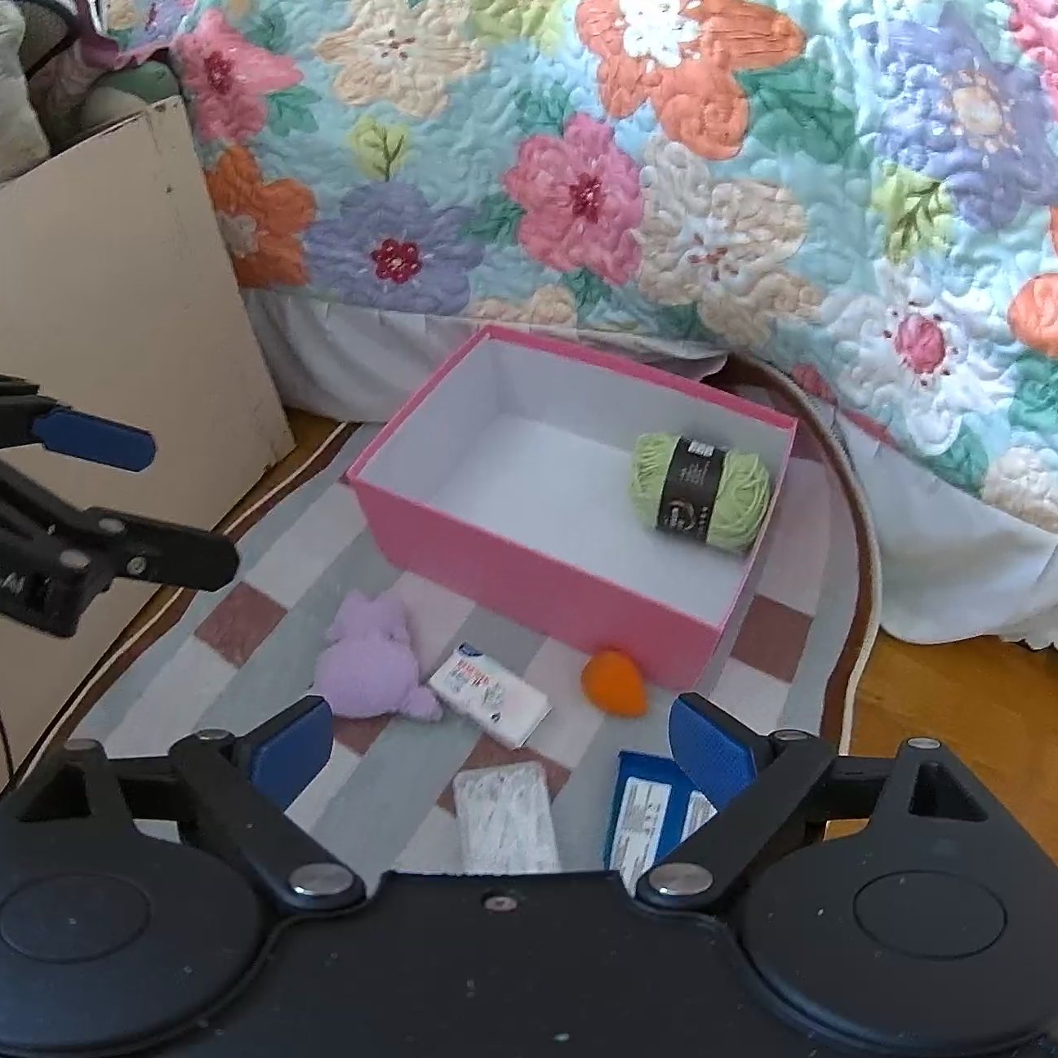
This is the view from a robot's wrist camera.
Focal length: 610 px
[request] If the green yarn ball @ <703, 489> should be pushed toward the white wrapped pack @ <507, 820>, do the fingers go on its right or left side in the camera image?
[reply] right
[request] Along the camera's left-right direction, which way would the orange ball @ <613, 681> have to move to get farther from the purple plush toy: left or right?
[reply] right
[request] Which half of the photo could be discarded by mistake without losing the purple plush toy, left or right?
[reply] right
[request] A tray lid slides in from the camera's right side. Which is hidden first: the white wrapped pack @ <507, 820> or the green yarn ball @ <703, 489>?
[reply] the green yarn ball
[request] Discarding the one that sits higher in the picture, which of the white wrapped pack @ <507, 820> or the purple plush toy is kept?
[reply] the white wrapped pack
